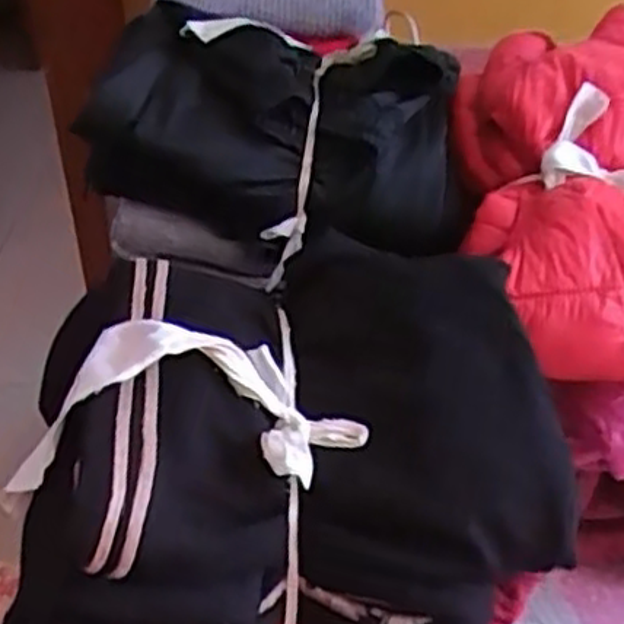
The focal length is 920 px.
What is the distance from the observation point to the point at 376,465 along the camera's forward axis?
18.16 inches

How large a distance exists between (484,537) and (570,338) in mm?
196

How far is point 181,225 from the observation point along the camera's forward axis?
681mm

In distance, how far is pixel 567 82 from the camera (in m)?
0.74

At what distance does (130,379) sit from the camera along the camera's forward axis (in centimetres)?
43.2

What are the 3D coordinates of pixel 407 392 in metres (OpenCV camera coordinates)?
(0.048, 0.041, 0.473)

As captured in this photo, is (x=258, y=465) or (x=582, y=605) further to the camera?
(x=582, y=605)

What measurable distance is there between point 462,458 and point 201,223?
306 millimetres

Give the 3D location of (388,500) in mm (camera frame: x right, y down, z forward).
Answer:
(36, 90, 448)

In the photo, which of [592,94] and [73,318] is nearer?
[73,318]

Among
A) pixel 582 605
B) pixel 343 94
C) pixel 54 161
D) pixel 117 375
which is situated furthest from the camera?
pixel 54 161

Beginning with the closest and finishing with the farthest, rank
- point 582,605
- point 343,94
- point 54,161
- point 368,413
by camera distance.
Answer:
point 368,413
point 343,94
point 582,605
point 54,161

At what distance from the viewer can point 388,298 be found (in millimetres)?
515

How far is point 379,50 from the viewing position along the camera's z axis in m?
0.71

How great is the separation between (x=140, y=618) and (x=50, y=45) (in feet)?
3.90

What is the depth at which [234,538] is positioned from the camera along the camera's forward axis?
428mm

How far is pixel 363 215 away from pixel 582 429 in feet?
0.68

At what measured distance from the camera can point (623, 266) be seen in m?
0.58

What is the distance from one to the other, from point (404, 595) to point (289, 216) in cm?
30.8

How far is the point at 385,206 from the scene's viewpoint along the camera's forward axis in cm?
66.2

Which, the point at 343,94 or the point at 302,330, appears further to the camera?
the point at 343,94

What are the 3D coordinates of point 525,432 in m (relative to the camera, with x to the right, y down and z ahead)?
(0.103, 0.058, 0.456)

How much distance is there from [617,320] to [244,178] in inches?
10.47
